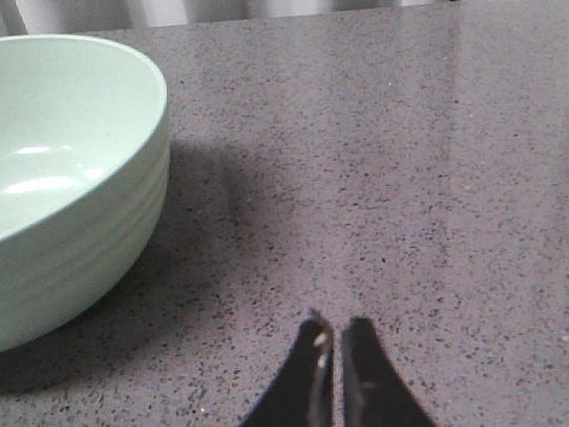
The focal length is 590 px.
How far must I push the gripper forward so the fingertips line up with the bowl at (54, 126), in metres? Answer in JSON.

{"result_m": 0.253}

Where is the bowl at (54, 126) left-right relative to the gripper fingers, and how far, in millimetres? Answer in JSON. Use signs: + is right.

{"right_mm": -163}

